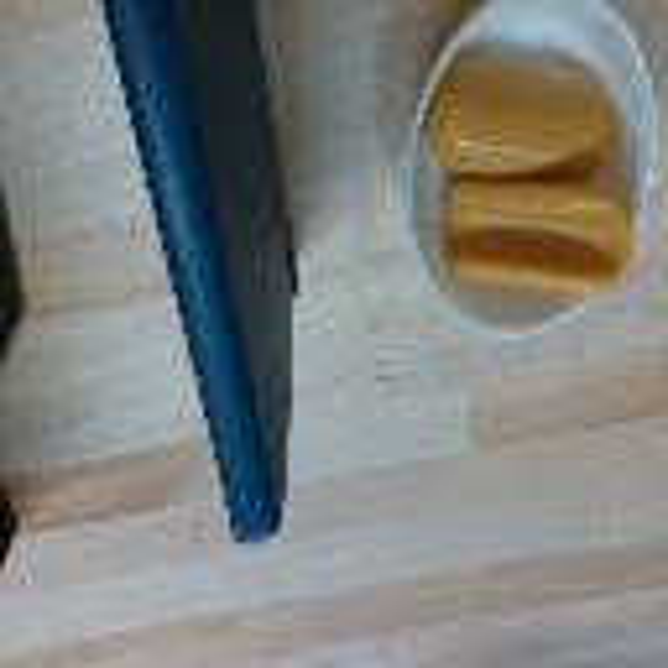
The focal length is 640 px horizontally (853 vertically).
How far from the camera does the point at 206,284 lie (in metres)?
0.192

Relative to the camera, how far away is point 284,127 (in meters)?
0.323

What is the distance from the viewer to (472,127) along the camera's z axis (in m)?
0.299

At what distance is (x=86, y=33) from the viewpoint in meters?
0.306

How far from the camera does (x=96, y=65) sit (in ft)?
1.021

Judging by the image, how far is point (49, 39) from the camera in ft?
1.008
